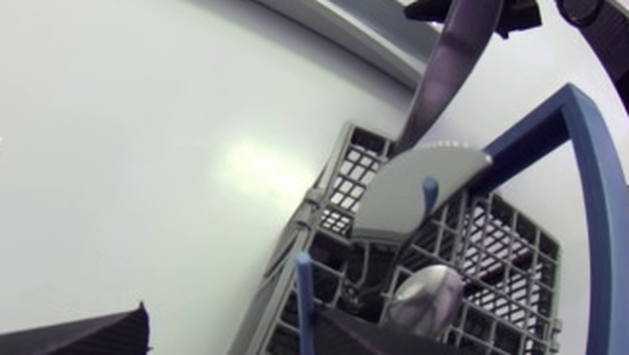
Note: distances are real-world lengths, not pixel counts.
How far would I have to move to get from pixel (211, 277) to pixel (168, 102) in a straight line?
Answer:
approximately 14.5 centimeters
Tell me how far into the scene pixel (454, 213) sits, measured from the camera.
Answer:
approximately 21.2 centimeters
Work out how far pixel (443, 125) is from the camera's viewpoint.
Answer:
approximately 41.8 centimeters
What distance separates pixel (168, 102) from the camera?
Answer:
approximately 33.1 centimeters
